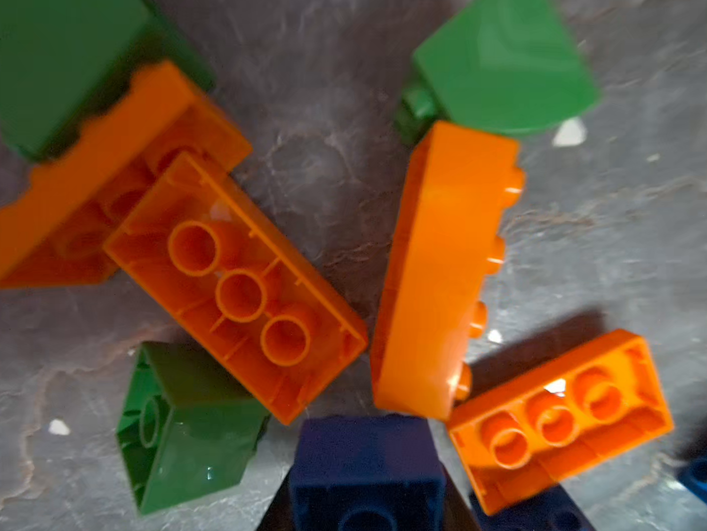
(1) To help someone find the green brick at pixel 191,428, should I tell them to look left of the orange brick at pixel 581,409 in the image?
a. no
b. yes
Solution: b. yes
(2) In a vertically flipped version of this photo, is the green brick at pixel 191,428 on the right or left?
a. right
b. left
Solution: b. left
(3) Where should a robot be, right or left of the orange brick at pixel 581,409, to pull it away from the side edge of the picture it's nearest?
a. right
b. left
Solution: b. left
